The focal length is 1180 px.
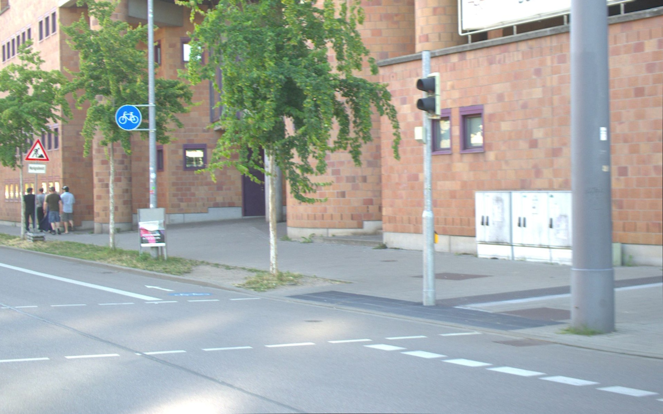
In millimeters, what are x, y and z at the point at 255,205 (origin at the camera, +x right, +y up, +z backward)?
(-2817, -104, -45272)

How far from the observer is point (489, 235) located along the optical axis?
24.6 metres

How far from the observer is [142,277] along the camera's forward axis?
25225 mm

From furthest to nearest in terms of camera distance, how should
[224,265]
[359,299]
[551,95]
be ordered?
[224,265] → [551,95] → [359,299]

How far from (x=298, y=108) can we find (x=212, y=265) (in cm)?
808

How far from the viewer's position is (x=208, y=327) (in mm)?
15523

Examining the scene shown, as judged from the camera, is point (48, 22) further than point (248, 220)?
Yes

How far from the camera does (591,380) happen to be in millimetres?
10516

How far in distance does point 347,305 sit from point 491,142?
804 cm

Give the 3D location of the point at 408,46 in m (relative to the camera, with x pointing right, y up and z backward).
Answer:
(2.08, 4.08, -31.10)

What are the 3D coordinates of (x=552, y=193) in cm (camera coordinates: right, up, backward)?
(443, 20, -2350)

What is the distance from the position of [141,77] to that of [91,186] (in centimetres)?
1682

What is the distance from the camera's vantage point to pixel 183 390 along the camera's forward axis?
33.2 feet

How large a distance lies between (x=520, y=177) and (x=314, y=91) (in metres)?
6.60

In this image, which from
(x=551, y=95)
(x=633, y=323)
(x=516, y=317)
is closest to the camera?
(x=633, y=323)

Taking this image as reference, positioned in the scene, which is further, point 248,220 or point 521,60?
point 248,220

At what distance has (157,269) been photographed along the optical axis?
27.0 metres

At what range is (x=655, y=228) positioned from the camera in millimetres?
20974

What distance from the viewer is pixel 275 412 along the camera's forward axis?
9035 mm

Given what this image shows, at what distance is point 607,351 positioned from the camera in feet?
40.8

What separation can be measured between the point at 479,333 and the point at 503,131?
11.1 metres

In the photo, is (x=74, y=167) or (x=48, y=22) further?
(x=48, y=22)

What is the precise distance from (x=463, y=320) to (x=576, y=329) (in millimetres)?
1836
